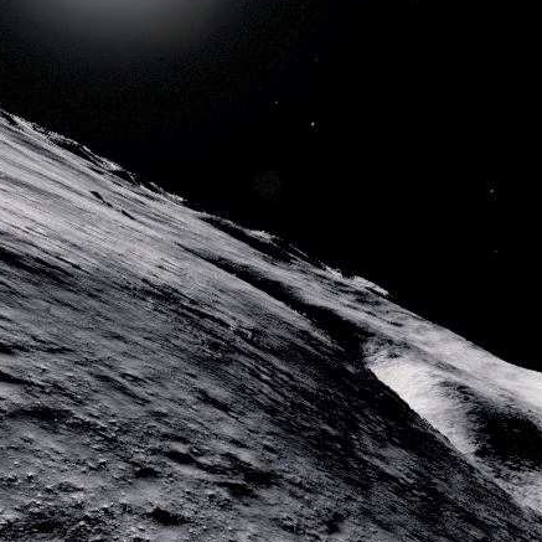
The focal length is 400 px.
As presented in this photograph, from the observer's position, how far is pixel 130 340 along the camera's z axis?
1337 cm

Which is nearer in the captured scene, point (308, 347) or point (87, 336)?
point (87, 336)

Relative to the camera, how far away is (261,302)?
34068 mm

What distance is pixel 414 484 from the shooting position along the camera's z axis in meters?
17.6

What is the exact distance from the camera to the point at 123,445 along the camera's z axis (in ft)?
27.6

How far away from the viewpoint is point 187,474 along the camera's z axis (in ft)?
28.7

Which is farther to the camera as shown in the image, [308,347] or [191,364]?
[308,347]

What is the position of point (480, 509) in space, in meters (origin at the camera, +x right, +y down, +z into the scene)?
(11.30, 12.77, 20.56)

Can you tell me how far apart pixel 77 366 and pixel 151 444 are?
9.24ft

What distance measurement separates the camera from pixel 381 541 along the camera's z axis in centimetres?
1120

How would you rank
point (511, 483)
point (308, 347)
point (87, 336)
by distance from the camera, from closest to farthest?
point (87, 336), point (308, 347), point (511, 483)

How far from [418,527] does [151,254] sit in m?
22.8

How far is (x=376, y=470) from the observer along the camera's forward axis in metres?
16.1

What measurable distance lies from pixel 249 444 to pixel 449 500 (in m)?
13.2

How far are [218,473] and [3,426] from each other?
4498 mm

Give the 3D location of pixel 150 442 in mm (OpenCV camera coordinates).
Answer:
(-2548, 3718, 9026)

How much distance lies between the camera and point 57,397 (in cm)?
860

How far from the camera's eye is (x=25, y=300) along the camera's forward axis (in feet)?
39.2

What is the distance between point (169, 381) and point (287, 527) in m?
5.22

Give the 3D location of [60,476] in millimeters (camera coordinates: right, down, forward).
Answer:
(-3322, 3296, 6815)

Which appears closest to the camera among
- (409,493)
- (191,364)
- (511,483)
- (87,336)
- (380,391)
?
(87,336)

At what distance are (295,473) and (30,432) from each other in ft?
23.8

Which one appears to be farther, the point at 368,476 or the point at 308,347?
the point at 308,347
